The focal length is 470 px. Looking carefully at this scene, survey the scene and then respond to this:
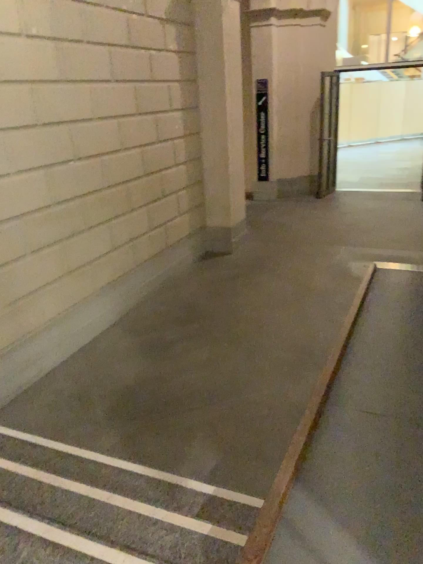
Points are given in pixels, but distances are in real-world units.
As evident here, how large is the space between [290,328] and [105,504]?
93.2 inches

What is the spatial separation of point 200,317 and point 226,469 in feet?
6.38

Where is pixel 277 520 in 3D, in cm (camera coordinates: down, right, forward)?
(90, 24, 177)

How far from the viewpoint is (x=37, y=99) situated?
3.22 m

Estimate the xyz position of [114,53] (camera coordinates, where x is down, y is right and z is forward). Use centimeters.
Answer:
(-192, -82, 398)

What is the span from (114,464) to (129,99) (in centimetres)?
317

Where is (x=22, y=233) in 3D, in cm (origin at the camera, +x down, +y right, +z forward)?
(-32, -130, 321)

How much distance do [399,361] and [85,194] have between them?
2.64 meters

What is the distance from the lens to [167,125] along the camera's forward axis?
16.3 ft

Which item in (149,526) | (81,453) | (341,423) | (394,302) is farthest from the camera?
(394,302)

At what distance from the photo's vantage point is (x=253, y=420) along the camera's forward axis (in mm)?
2932

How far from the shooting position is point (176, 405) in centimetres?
312

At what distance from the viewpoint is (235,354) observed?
369cm

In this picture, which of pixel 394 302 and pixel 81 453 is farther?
pixel 394 302

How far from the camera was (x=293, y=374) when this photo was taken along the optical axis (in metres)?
3.40

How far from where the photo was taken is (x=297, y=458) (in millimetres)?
2080

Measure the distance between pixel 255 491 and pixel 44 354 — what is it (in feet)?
6.40

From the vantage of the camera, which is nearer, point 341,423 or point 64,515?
point 64,515

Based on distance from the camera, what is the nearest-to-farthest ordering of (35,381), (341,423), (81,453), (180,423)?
(341,423) → (81,453) → (180,423) → (35,381)

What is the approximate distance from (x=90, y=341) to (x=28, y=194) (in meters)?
1.38

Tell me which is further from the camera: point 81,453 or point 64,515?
point 81,453

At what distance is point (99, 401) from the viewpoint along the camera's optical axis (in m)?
3.21

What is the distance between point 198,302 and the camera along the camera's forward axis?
4.68m
